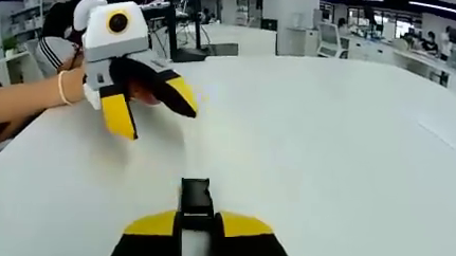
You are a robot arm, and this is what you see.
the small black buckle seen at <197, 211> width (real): 2.0 cm.
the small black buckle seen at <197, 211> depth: 13.2 cm.
